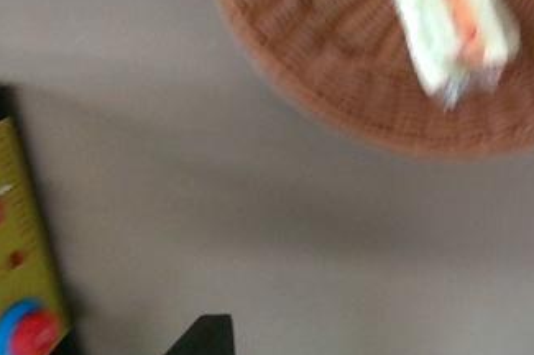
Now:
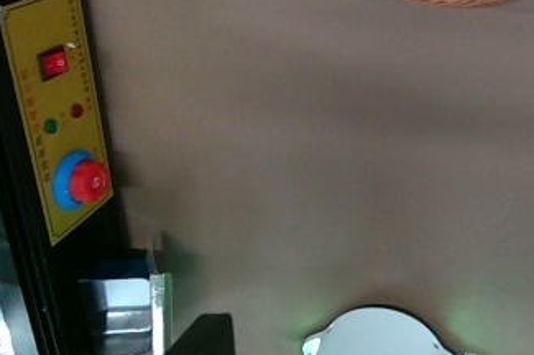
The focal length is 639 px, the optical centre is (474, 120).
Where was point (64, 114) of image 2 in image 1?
[1, 267]
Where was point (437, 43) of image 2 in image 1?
[432, 179]
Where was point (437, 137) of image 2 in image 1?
[434, 272]
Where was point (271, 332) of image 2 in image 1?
out of view
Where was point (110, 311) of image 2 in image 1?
out of view
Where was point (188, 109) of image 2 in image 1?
[148, 241]
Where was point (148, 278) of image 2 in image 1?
out of view
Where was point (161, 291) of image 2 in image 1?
out of view
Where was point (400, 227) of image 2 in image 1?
out of view
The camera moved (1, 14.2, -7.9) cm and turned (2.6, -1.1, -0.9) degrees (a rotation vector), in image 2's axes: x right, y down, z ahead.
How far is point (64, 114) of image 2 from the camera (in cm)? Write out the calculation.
Match in image 1: (1, 267)
Lens distortion: small
Without the rotation = (1, 267) rotated by (-2.6, 1.1, 0.9) degrees = (12, 288)
Parallax in y = 288 - 114 = 174 px
Pixels from centre = 288 - 120 = 168 px
Depth = (focal length × move down - pixels from centre × move ahead) / parallax = (639 × 14.2 - 168 × (-7.9)) / 174 = (9073.8 - (-1327.2)) / 174 = 10401 / 174 = 59.8 cm
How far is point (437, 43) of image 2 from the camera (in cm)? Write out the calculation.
Match in image 1: (432, 179)
Lens distortion: small
Without the rotation = (432, 179) rotated by (-2.6, 1.1, 0.9) degrees = (443, 208)
Parallax in y = 208 - 43 = 165 px
Pixels from centre = 208 - 120 = 88 px
Depth = (focal length × move down - pixels from centre × move ahead) / parallax = (639 × 14.2 - 88 × (-7.9)) / 165 = (9073.8 - (-695.2)) / 165 = 9769 / 165 = 59.2 cm
